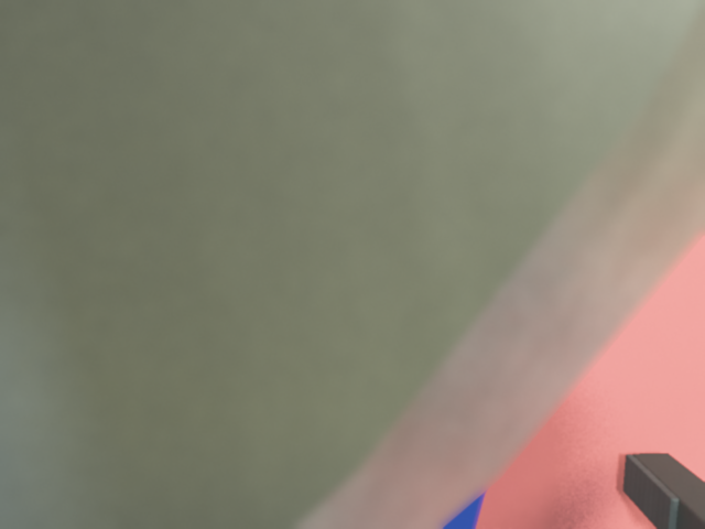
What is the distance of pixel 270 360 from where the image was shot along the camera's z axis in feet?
0.022

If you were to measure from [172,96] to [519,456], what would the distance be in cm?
13.6

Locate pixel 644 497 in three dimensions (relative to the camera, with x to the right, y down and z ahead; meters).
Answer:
(0.061, 0.049, 0.112)

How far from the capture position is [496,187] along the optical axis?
0.021 ft

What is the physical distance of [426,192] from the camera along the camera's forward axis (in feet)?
0.021

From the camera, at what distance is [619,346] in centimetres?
12.2

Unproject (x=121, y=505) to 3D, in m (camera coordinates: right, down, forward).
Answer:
(-0.003, 0.003, 0.007)

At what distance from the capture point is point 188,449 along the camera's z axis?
0.023ft

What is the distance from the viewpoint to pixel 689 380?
0.405 ft

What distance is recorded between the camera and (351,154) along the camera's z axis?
0.021 feet

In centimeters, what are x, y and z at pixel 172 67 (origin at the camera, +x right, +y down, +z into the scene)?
(-0.2, -0.2, 0.6)

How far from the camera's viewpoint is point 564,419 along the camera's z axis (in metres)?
0.125

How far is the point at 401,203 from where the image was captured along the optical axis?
0.6 cm
